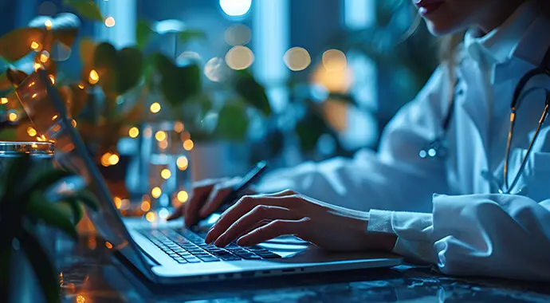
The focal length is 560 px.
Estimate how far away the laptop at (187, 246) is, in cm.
55.2
